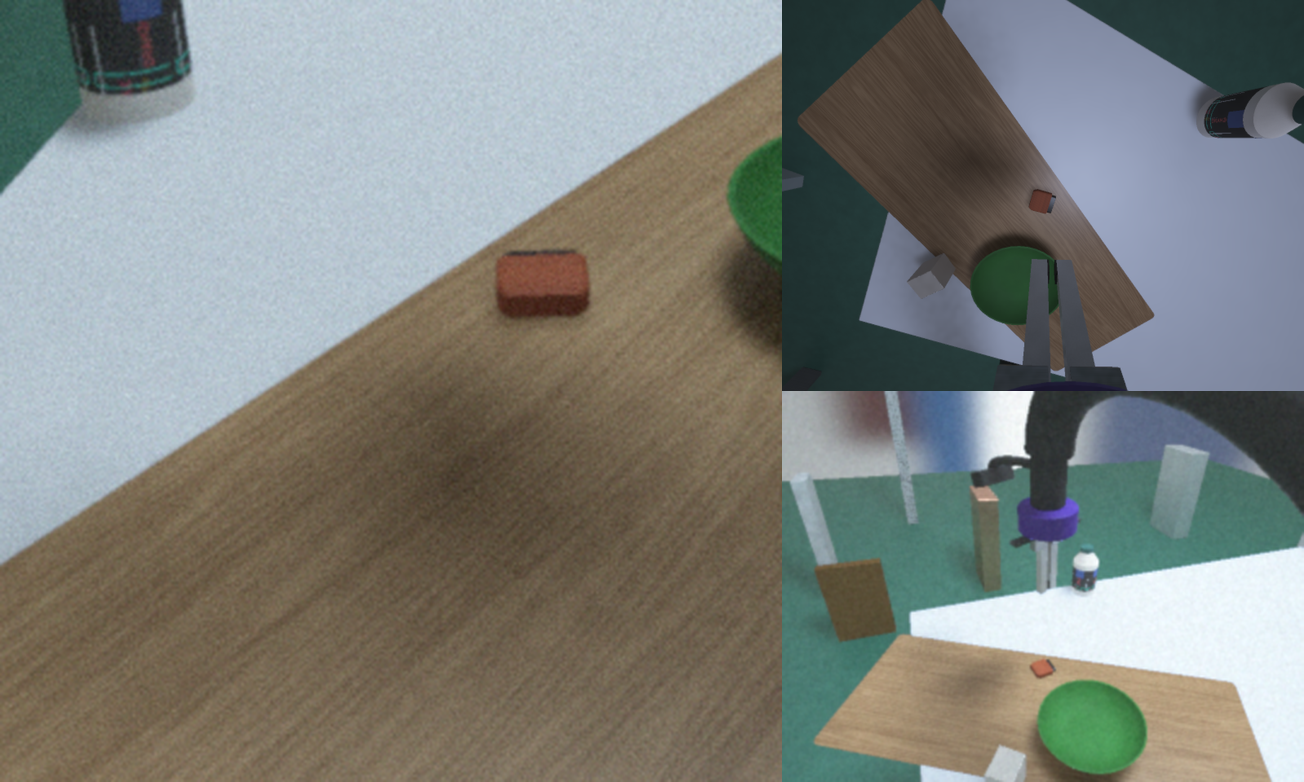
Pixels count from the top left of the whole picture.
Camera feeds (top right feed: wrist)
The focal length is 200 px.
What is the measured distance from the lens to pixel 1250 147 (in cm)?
32.8

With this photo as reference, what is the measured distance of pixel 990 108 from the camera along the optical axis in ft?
0.963

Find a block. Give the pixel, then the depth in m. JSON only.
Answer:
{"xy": [931, 276], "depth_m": 0.310}

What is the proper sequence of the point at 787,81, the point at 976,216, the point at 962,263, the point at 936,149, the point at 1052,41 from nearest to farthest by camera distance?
the point at 1052,41 → the point at 936,149 → the point at 976,216 → the point at 962,263 → the point at 787,81

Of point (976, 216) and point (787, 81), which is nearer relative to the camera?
point (976, 216)

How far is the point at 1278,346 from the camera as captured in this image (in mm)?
463

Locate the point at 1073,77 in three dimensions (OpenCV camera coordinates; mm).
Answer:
(42, -168, 288)

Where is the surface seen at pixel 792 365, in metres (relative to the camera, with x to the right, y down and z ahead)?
(-1.707, 1.157, 1.372)

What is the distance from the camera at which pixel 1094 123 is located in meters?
0.307

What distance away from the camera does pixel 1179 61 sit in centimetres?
95.8

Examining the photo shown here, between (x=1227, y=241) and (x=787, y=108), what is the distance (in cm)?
170.5

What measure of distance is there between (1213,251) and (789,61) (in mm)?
1674

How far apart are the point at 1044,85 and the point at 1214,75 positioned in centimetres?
116.3

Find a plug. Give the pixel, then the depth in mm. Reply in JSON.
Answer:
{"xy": [1043, 201], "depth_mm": 326}

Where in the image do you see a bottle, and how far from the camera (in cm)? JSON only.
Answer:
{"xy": [1253, 113], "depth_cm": 23.1}

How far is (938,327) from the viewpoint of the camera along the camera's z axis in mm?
403

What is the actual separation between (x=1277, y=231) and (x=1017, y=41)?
1.822 feet

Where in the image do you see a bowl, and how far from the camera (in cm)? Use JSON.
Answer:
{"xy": [1009, 284], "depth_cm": 37.7}

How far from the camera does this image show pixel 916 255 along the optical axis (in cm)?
35.5

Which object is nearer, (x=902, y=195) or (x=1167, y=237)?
(x=902, y=195)

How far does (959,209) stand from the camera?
0.335 meters
